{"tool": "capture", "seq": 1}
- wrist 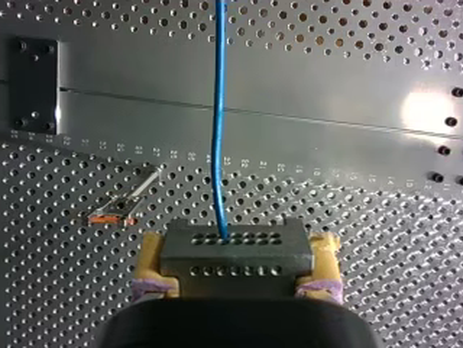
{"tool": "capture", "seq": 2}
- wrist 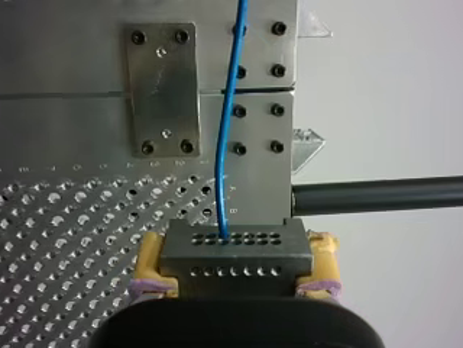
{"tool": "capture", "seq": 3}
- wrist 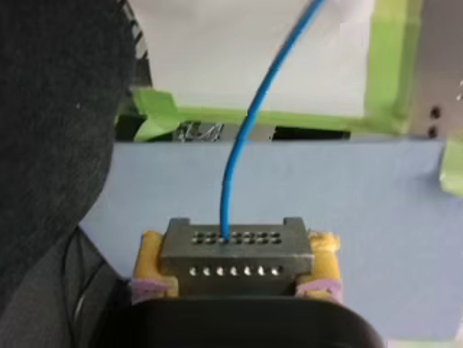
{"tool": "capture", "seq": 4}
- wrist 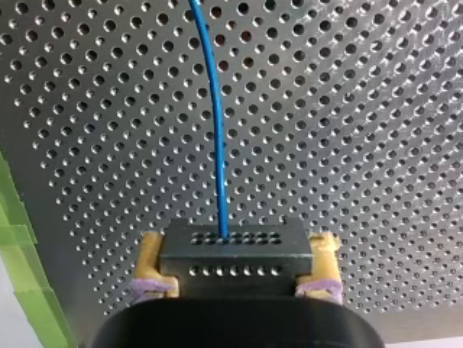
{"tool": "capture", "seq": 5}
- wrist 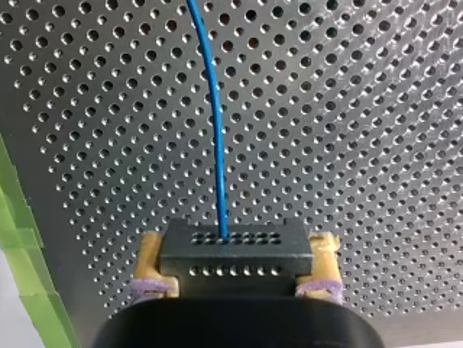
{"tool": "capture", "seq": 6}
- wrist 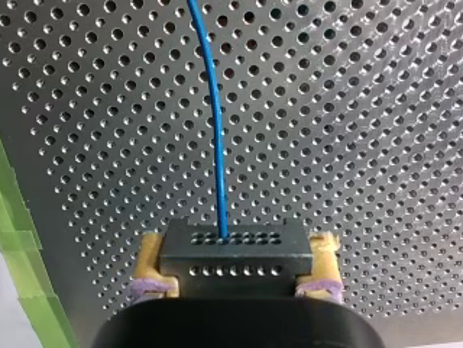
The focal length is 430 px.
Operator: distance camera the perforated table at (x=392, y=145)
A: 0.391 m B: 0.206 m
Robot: A
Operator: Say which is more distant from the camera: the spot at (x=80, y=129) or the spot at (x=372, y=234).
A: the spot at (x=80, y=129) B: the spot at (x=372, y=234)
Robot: B
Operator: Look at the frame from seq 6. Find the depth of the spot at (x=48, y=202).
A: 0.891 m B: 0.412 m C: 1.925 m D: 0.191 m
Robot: B
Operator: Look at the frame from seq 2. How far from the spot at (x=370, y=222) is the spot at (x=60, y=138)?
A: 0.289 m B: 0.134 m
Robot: A
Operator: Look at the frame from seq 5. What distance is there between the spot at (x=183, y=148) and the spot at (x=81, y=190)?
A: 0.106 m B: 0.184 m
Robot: A
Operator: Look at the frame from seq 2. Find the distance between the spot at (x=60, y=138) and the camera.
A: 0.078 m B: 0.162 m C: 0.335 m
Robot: C
